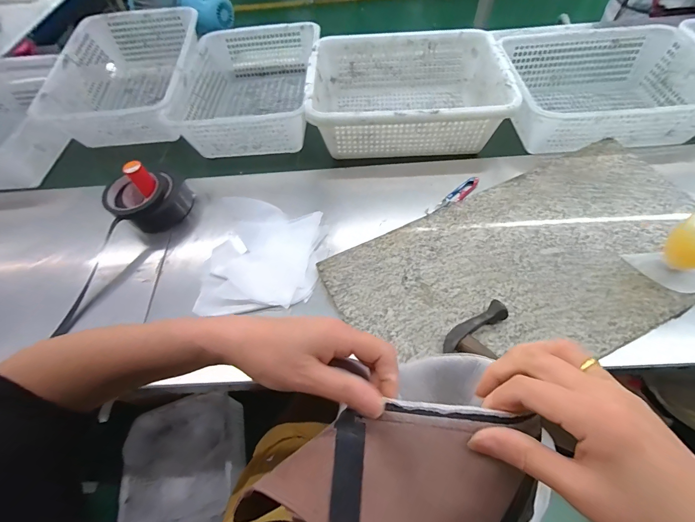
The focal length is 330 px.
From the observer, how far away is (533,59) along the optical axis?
77.2cm

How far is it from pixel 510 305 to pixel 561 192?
0.793 ft

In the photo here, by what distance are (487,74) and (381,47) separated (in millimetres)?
248

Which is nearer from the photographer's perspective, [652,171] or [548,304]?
[548,304]

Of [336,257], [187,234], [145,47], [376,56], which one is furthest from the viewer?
[145,47]

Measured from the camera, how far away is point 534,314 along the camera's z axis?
46.7 cm

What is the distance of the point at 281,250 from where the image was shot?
575 mm

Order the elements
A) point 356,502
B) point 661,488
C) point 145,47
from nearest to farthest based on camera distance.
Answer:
1. point 661,488
2. point 356,502
3. point 145,47

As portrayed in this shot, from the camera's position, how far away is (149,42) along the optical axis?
939 mm

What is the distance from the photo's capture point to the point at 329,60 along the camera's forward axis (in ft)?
2.526

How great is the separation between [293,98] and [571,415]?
900 mm

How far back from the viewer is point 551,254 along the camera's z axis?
512mm

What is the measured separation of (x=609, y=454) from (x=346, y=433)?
137 mm

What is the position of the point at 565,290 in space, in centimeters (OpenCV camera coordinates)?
(31.5, 4.2, 48.3)

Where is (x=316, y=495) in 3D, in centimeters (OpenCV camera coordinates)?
(-1.7, 13.1, 18.6)

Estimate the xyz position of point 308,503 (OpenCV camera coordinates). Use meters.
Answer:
(-0.021, 0.133, 0.183)

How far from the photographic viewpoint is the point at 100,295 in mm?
567

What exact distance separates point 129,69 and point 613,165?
1237mm

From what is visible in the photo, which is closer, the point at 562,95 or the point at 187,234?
the point at 187,234

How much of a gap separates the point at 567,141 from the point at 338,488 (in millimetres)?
729

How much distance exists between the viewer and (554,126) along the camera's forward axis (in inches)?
24.36

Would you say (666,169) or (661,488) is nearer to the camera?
(661,488)

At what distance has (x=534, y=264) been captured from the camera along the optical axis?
50.5 cm
